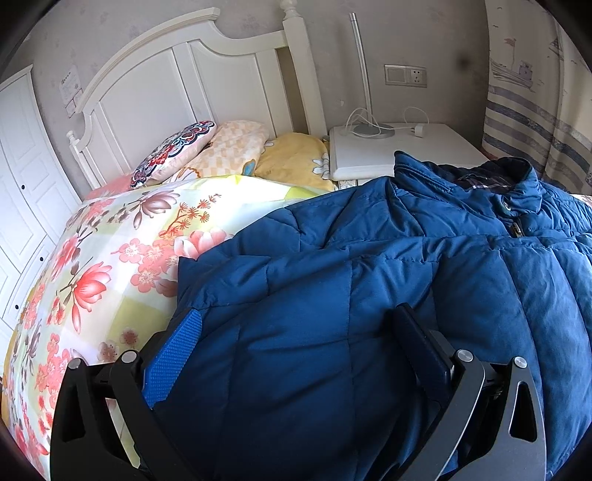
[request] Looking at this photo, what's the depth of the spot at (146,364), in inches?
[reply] 2.4
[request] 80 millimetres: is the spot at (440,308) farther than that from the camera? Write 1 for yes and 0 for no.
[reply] 1
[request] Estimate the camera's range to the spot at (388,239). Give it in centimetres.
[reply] 14.7
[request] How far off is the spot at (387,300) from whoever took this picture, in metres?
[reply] 0.113
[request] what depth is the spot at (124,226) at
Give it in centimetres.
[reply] 20.1
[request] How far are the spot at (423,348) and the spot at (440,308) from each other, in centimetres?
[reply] 4.3
